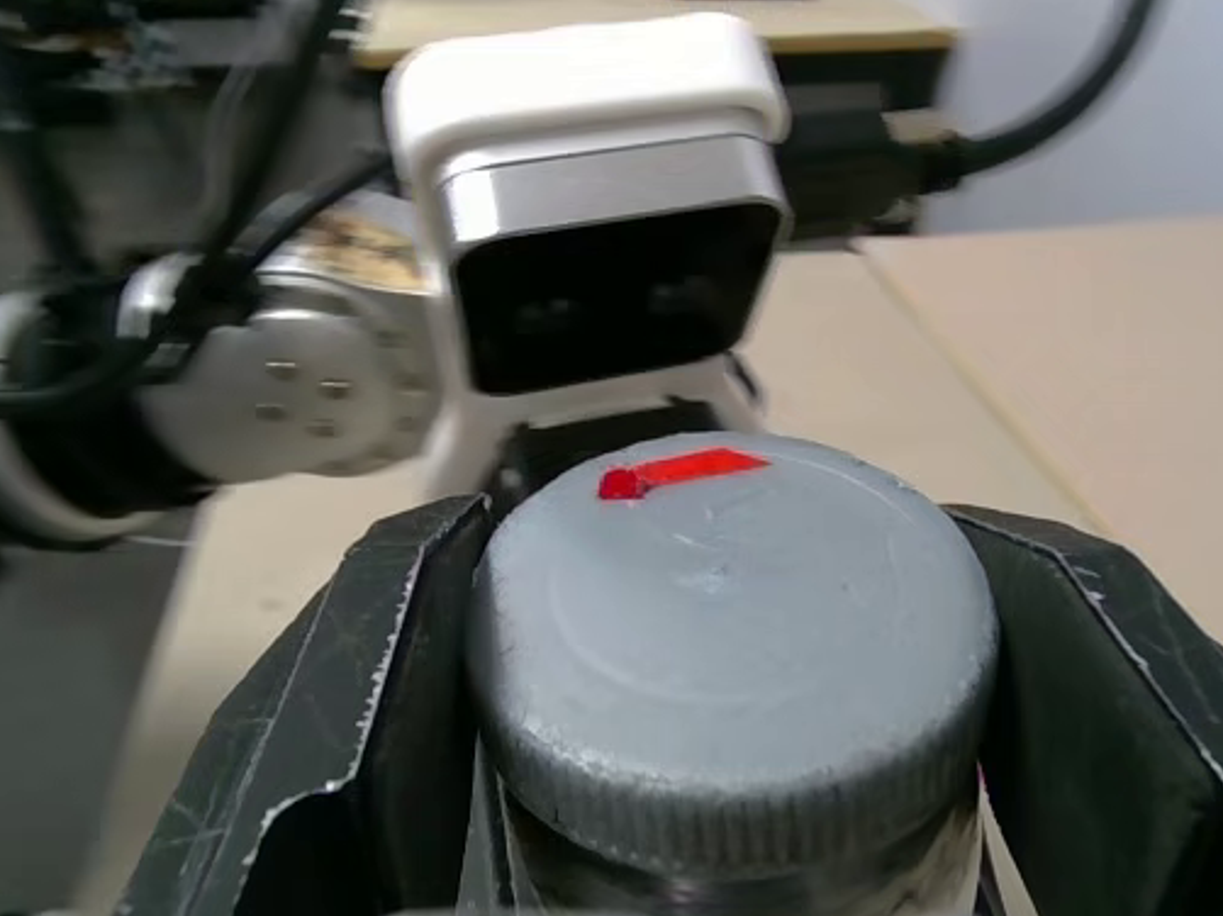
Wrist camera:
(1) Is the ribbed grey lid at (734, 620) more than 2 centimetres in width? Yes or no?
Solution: Yes.
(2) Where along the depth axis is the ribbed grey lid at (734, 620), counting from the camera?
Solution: 8.2 centimetres.
